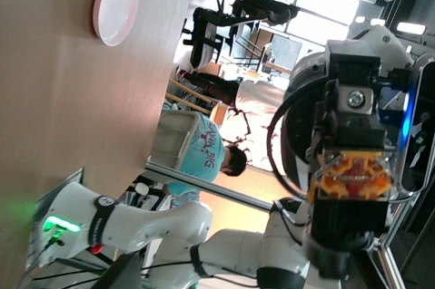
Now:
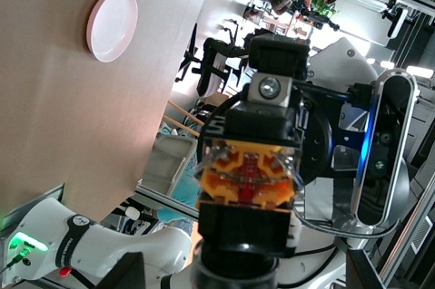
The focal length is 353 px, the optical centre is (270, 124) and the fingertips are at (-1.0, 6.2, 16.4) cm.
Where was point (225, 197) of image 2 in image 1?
[338, 193]
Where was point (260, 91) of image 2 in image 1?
[348, 102]
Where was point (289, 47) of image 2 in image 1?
[364, 60]
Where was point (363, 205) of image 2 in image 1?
[405, 174]
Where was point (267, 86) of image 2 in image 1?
[353, 98]
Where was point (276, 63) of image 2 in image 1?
[354, 75]
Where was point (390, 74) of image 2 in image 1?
[427, 60]
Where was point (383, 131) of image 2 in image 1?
[423, 111]
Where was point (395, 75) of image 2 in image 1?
[432, 61]
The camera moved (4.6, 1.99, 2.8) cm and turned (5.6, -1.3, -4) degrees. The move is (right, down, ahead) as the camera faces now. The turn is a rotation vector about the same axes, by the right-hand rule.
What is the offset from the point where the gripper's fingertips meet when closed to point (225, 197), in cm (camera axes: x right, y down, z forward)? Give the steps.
Same point in image 1: (338, 193)
Lens distortion: small
With the camera's turn undone = (338, 193) rotated by (-5.6, 1.3, 4) degrees = (342, 235)
Shift in x = 342 - 225 = 117 px
Pixels from centre = 342 - 270 = 72 px
Depth = (focal length × move right - pixels from centre × move ahead) / shift = (353 × 4.6 - 72 × 2.8) / 117 = (1623.8 - 201.6) / 117 = 1422.2 / 117 = 12.2 cm
Right of the camera = (x - centre x) × depth / focal length = (225 - 270) × 12.2 / 353 = -1.6 cm
Down from the camera = (y - centre y) × depth / focal length = (197 - 124) × 12.2 / 353 = 2.5 cm
Offset = (right, down, depth) - fingertips = (-1.6, 2.5, 12.2) - (-1.0, 6.2, 16.4) = (-0.6, -3.7, -4.2) cm
Between the fingers? no
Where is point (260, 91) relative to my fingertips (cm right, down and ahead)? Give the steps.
Same point in image 1: (348, 102)
Lens distortion: small
With the camera's turn undone = (348, 102) rotated by (-5.6, 1.3, 4) degrees = (357, 142)
Shift in x = 357 - 260 = 97 px
Pixels from centre = 357 - 270 = 87 px
Depth = (focal length × move right - pixels from centre × move ahead) / shift = (353 × 4.6 - 87 × 2.8) / 97 = (1623.8 - 243.6) / 97 = 1380.2 / 97 = 14.2 cm
Right of the camera = (x - centre x) × depth / focal length = (260 - 270) × 14.2 / 353 = -0.4 cm
Down from the camera = (y - centre y) × depth / focal length = (91 - 124) × 14.2 / 353 = -1.3 cm
Offset = (right, down, depth) - fingertips = (-0.4, -1.3, 14.2) - (-1.0, 6.2, 16.4) = (0.6, -7.5, -2.2) cm
Between the fingers? no
